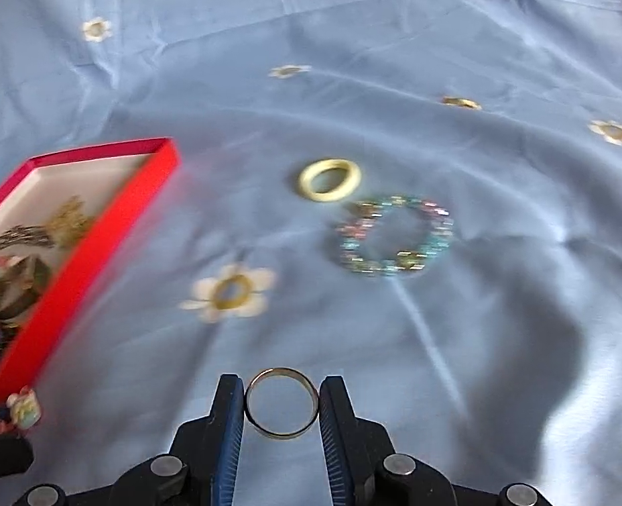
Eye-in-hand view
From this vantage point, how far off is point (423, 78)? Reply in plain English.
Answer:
Roughly 364 mm.
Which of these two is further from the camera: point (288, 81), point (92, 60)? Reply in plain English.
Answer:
Point (92, 60) is further away.
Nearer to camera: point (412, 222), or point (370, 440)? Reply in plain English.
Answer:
Closer: point (370, 440)
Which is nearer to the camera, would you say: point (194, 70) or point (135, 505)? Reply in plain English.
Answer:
Point (135, 505), it seems.
